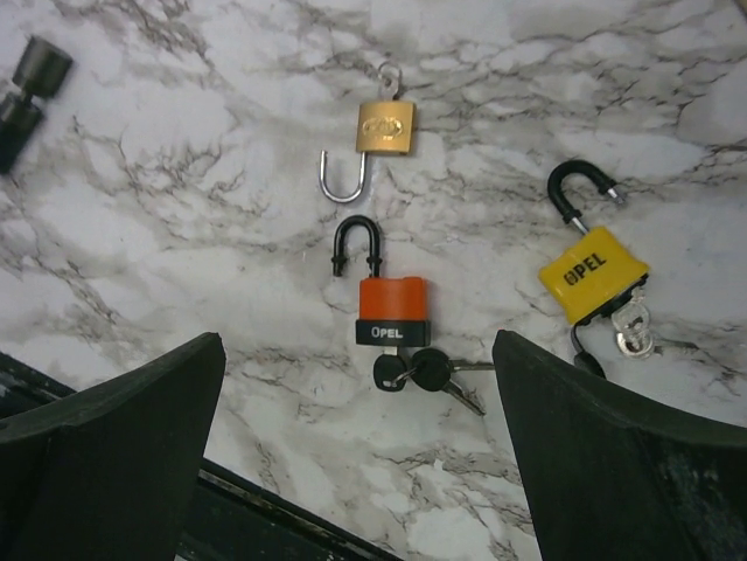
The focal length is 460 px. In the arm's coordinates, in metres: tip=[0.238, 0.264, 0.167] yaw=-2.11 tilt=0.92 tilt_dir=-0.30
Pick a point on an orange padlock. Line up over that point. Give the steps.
Orange padlock: at (392, 316)
Going straight down, the gripper lands at: (439, 315)
Offset right in the picture ~ -0.025 m
Offset up in the picture ~ 0.000 m
Picture right, in the arm's axes = (cos(yaw), sin(yaw)) = (cos(-2.11), sin(-2.11)) = (-0.513, -0.858)
Picture up, in the arm's axes = (-sin(yaw), cos(yaw)) = (0.858, -0.513)
Move = offset right * picture right + offset up * picture up = -0.025 * (-0.513, -0.858) + 0.000 * (0.858, -0.513) = (0.013, 0.021) m
New position = tip + move = (0.238, 0.264) + (0.013, 0.021) = (0.251, 0.285) m
Distance to move = sqrt(0.013**2 + 0.021**2) = 0.025 m
Already lined up (within 0.02 m)? 0.025 >= 0.02, so no
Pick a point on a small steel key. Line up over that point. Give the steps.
Small steel key: at (434, 367)
Going straight down, the gripper lands at: (439, 315)
Offset right in the picture ~ -0.002 m
Offset up in the picture ~ -0.032 m
Picture right, in the arm's axes = (cos(yaw), sin(yaw)) = (cos(-2.11), sin(-2.11)) = (-0.513, -0.858)
Picture up, in the arm's axes = (-sin(yaw), cos(yaw)) = (0.858, -0.513)
Move = offset right * picture right + offset up * picture up = -0.002 * (-0.513, -0.858) + (-0.032) * (0.858, -0.513) = (-0.026, 0.018) m
New position = tip + move = (0.238, 0.264) + (-0.026, 0.018) = (0.212, 0.282) m
Distance to move = sqrt((-0.026)**2 + 0.018**2) = 0.032 m
Already lined up (within 0.02 m)? 0.032 >= 0.02, so no
